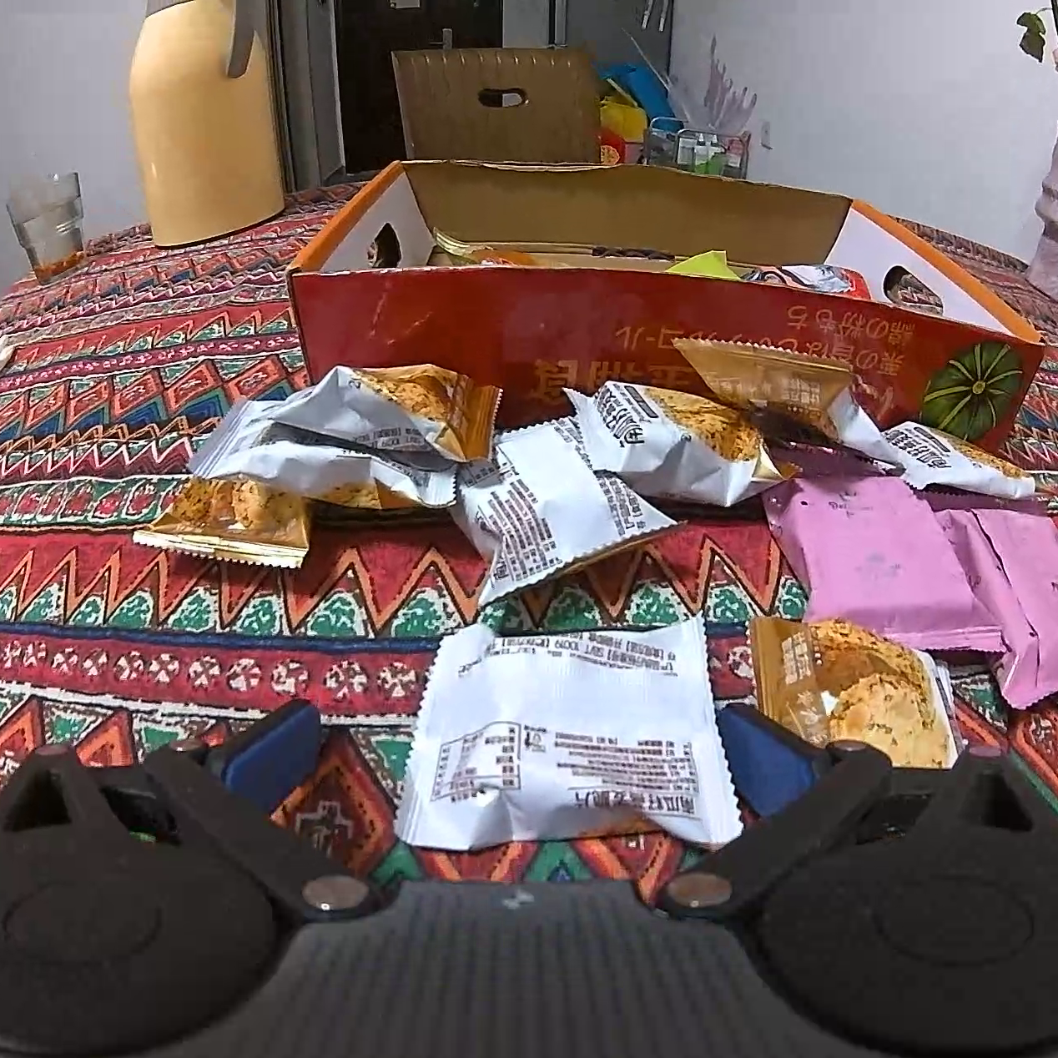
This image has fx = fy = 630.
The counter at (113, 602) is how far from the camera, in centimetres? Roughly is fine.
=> 18
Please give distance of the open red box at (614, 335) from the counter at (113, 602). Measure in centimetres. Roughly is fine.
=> 20
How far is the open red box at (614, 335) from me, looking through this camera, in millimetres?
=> 210
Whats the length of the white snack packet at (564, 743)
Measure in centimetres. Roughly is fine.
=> 7
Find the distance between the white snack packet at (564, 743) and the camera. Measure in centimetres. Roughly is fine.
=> 13
